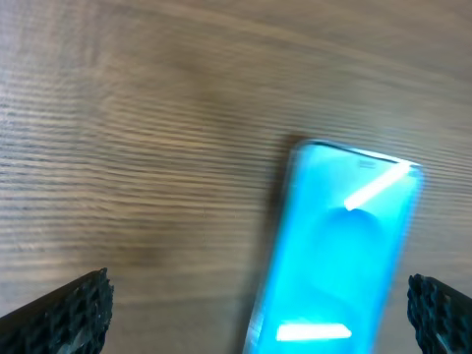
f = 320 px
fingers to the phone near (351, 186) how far Looks like 0.07 m.
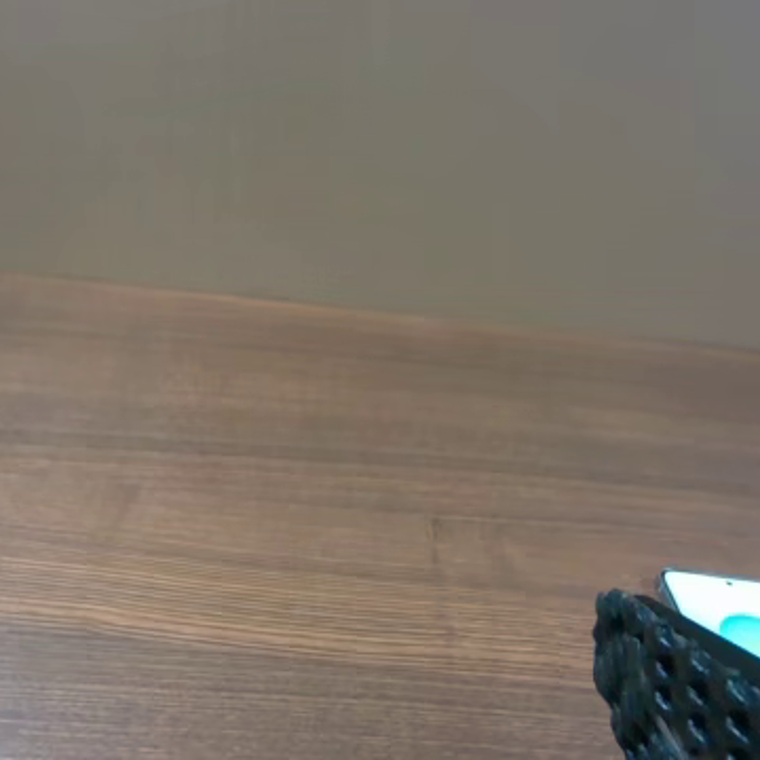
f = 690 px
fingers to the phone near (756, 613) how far Looks like 0.34 m.
